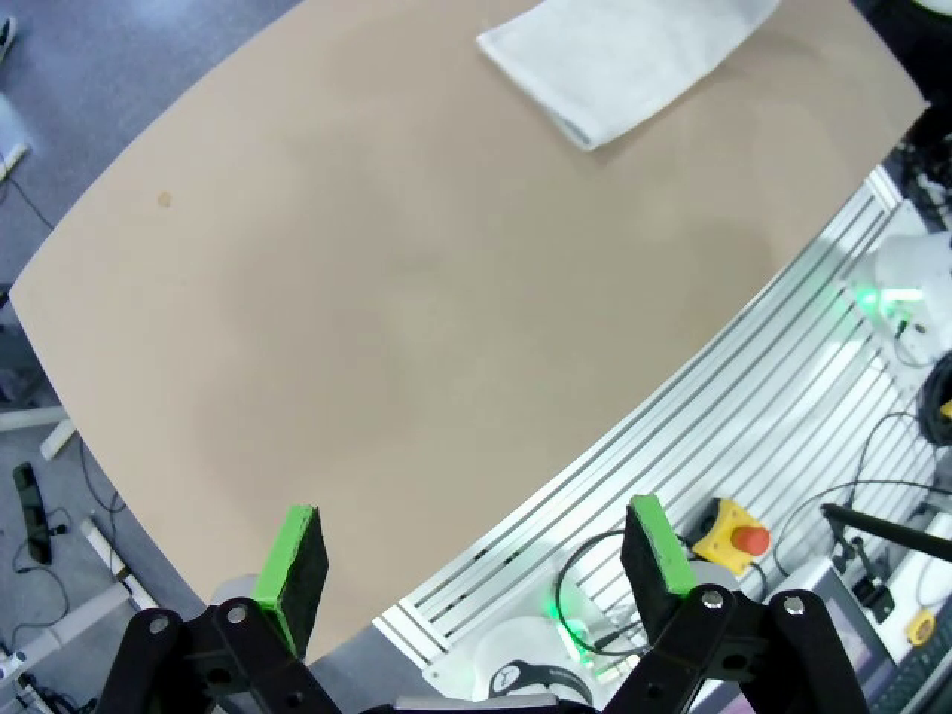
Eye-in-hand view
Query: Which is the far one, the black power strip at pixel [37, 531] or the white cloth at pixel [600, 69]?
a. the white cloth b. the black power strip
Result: b. the black power strip
